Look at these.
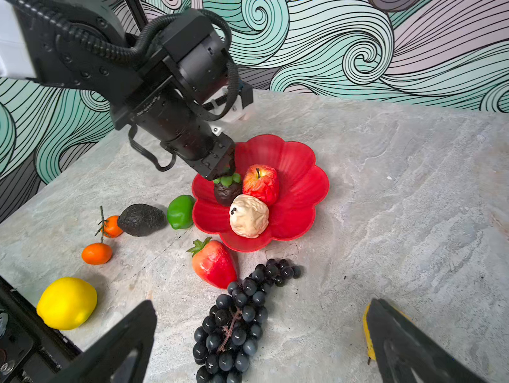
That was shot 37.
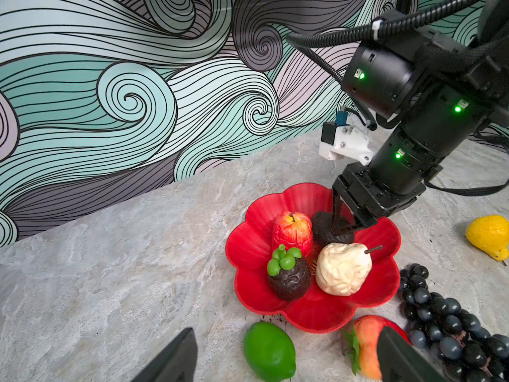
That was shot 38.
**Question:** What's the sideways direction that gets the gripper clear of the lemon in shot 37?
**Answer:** Right.

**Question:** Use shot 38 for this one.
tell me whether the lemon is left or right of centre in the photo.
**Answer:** Right.

